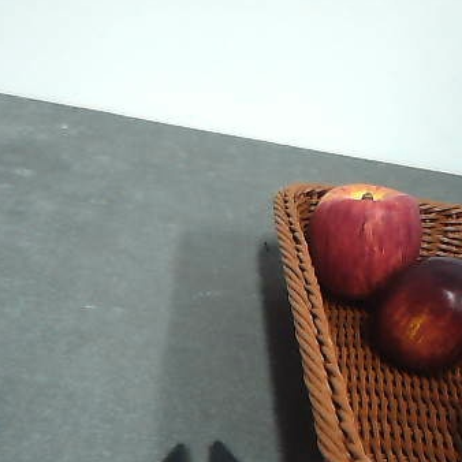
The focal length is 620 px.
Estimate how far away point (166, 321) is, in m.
0.368
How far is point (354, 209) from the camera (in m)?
0.370
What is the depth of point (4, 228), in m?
0.434
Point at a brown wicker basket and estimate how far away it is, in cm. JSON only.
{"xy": [395, 444], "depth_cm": 29.6}
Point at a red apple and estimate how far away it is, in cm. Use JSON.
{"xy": [364, 228], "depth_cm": 36.5}
